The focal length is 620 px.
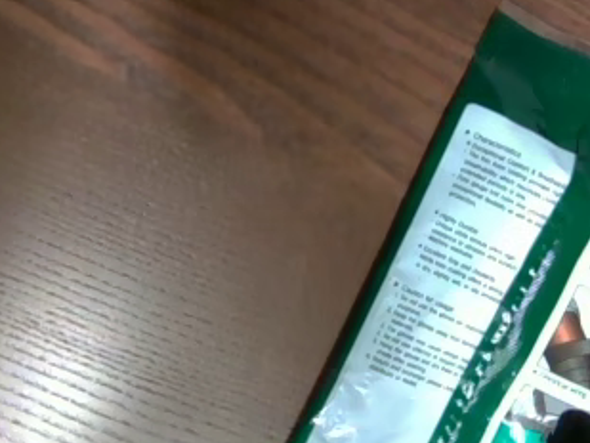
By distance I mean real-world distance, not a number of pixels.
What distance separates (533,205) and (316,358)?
0.361 feet

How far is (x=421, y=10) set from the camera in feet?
0.83

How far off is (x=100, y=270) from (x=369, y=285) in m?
0.11

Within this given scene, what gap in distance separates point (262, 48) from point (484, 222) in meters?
0.11

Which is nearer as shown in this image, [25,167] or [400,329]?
[25,167]

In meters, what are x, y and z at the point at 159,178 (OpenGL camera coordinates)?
(-0.054, 0.017, -0.244)

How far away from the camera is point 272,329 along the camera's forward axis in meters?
0.26

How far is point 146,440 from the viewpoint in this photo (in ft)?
0.84

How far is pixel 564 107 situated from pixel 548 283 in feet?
0.24

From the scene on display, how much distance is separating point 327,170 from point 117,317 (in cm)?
10.4

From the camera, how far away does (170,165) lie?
0.24m

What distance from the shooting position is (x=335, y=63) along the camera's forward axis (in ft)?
0.82

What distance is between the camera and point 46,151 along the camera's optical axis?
236 millimetres

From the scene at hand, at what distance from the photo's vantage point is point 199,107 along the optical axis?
0.24 meters

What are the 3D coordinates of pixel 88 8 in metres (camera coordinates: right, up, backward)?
(-0.079, 0.081, -0.232)

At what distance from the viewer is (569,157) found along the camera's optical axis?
0.26m

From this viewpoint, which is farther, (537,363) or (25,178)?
(537,363)

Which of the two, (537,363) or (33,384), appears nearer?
(33,384)

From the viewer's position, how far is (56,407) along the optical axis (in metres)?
0.25

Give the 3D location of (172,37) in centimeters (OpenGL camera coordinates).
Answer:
(-4.8, 7.1, -23.8)

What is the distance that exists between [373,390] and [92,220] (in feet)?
0.44
